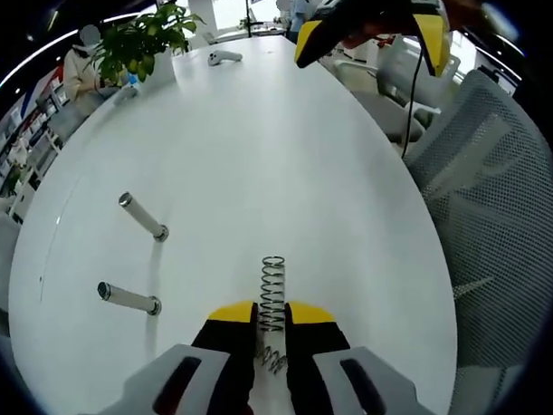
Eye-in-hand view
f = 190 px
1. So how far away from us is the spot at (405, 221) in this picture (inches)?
5.9 inches
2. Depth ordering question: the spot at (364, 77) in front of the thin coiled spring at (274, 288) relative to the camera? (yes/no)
No
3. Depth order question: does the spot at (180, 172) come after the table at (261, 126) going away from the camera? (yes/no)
No
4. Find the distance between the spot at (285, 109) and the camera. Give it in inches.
10.4 inches
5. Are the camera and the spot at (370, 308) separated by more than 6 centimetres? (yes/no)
Yes
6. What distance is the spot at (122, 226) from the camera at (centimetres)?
16.4 centimetres
